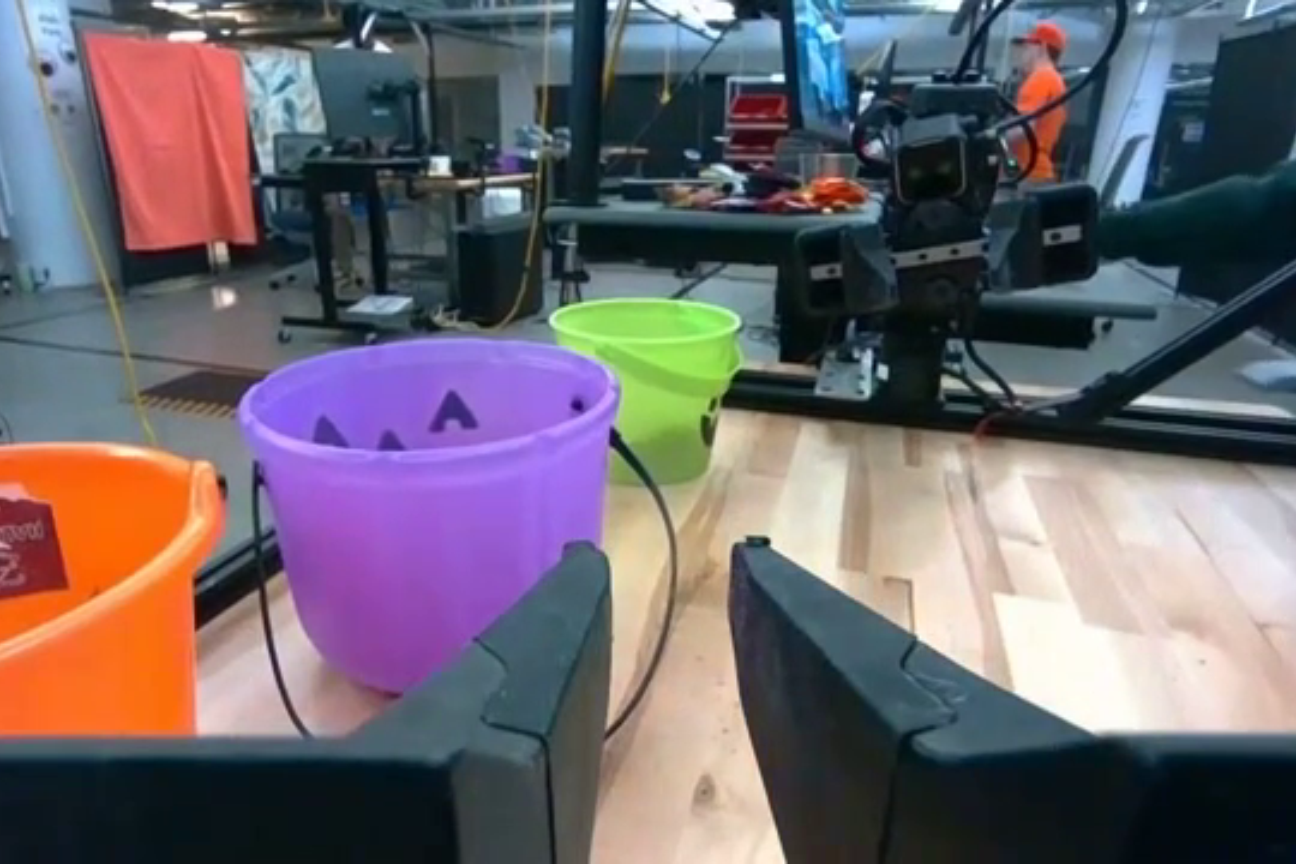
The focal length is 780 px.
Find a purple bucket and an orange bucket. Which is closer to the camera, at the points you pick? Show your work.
Purple bucket: at (394, 469), depth: about 28.3 cm
Orange bucket: at (15, 553), depth: about 25.7 cm
Compare the depths: 25.7 < 28.3
Answer: orange bucket
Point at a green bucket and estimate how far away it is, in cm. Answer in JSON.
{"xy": [661, 368], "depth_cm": 53.5}
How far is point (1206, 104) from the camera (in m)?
4.389
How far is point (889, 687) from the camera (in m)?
0.065
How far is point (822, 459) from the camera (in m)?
0.633
